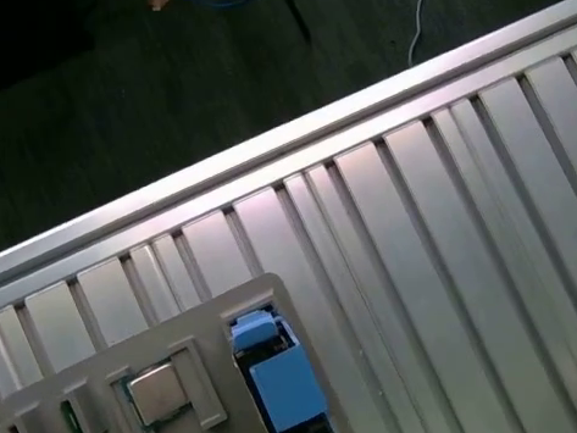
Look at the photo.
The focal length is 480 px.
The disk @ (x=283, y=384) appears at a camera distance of 17.2 centimetres.
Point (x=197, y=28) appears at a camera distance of 122.8 centimetres.
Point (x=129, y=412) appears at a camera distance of 29.9 centimetres.
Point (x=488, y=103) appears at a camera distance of 36.6 centimetres.
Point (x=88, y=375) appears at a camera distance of 30.9 centimetres.
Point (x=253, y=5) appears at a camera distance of 124.7 centimetres.
